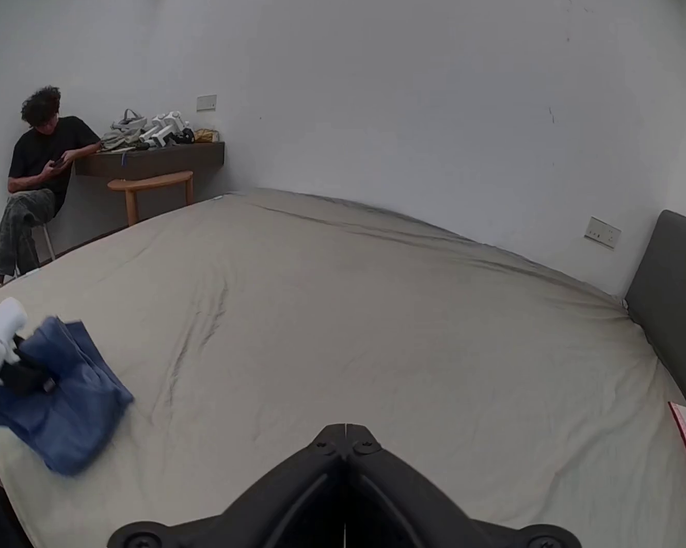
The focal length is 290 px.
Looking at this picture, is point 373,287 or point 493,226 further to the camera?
point 493,226

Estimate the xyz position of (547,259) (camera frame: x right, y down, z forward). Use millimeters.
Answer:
(923, -90, 1120)

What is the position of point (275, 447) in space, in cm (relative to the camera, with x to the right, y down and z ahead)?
(-8.7, 21.8, 32.1)

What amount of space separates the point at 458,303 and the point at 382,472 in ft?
2.298

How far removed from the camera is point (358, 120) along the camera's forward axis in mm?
1243

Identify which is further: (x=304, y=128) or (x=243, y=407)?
(x=304, y=128)

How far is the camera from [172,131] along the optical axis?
1287 millimetres

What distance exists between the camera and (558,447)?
337 mm

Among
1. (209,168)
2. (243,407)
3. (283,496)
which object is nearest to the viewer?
(283,496)

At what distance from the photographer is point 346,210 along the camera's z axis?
1.320 m

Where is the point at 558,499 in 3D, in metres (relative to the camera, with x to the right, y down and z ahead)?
(0.311, 0.313, 0.252)

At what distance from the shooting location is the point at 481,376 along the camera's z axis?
0.481 metres

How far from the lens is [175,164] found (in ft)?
4.282

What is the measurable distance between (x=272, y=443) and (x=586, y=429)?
1.820 ft

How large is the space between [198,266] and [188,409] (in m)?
0.440

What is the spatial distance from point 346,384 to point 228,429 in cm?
19.1

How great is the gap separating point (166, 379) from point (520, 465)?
1.821ft

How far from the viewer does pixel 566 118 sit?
0.873m

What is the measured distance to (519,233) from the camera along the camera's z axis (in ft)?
3.753

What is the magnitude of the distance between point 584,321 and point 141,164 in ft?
6.237

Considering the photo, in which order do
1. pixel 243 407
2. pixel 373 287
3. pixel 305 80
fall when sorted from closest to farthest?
pixel 243 407 → pixel 373 287 → pixel 305 80

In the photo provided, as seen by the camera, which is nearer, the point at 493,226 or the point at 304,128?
the point at 493,226

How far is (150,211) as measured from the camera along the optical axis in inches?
54.48
